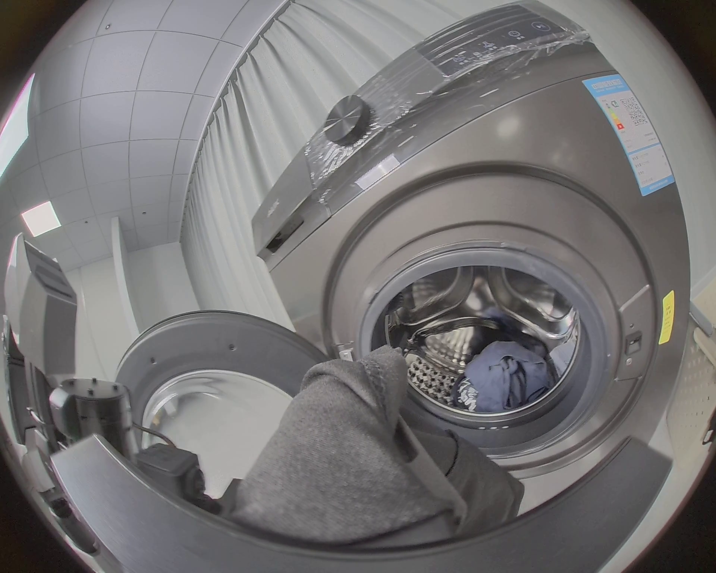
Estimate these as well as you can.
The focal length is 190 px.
Prompt: Tell me the distance between the camera and point (287,143).
Response: 897 mm

Prompt: What's the length of the vector from point (455,422) to point (287,143)?
Response: 1337 mm

Prompt: Which of the two, point (352,245) or point (369,126), is further from the camera?
Response: point (352,245)

Prompt: Depth comparison between point (361,152) and point (521,169): which is farther?
Response: point (361,152)

Prompt: Is it more than 700 mm from the camera to point (455,422)? (yes/no)
Response: no

Prompt: How far apart, point to point, are point (369,126) and point (361,152)?
Response: 29 mm

Prompt: What distance is point (295,219) from the camera at?
Response: 267 mm

